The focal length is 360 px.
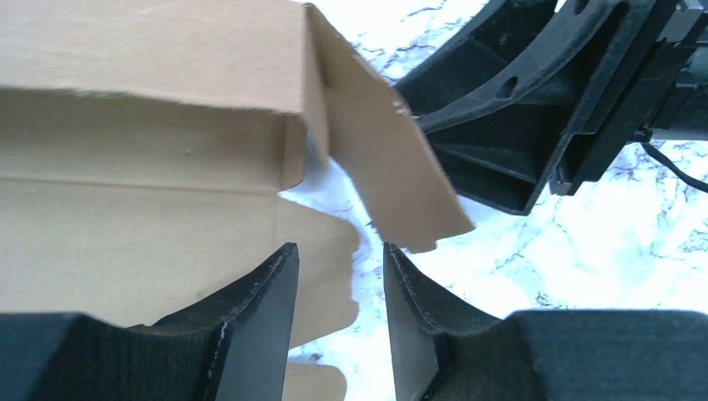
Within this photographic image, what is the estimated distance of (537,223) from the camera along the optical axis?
10.24 inches

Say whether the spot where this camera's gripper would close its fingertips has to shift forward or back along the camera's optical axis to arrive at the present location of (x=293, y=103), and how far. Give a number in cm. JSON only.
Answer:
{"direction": "back", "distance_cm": 4.0}

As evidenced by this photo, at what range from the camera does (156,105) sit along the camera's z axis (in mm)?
196

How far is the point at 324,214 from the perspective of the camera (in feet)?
0.708

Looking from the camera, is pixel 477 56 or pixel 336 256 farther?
pixel 336 256

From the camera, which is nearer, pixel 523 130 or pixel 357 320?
pixel 523 130

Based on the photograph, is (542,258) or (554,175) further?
(542,258)

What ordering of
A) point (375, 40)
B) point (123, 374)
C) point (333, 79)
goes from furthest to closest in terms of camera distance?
point (375, 40) > point (333, 79) > point (123, 374)

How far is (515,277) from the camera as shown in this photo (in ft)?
0.818

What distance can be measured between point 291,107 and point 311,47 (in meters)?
0.035

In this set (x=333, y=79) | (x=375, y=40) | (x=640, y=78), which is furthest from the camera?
(x=375, y=40)

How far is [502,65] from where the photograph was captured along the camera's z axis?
0.577 ft

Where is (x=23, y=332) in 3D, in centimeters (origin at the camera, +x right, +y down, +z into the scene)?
(-3.0, 1.2, 3.3)

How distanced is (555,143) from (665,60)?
0.128ft

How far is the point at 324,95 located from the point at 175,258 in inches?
4.58

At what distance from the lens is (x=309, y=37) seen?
0.414 feet

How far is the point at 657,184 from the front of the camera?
301 mm

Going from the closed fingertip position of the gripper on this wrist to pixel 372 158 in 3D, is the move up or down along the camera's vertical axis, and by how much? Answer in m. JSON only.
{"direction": "up", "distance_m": 0.040}

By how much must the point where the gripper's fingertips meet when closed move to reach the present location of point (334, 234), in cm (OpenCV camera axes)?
(-0.6, -0.1, 6.7)

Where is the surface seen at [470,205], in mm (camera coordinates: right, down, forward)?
(77, 1, 246)

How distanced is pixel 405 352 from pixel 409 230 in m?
0.102

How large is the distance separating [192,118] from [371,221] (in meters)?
0.118

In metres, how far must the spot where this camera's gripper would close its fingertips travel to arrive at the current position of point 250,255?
0.074

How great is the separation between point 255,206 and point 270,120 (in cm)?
5.2

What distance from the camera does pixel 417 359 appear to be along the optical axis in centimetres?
6.8

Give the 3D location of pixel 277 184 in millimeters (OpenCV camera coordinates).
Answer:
(-46, -12, 210)

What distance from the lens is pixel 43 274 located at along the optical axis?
17.2cm
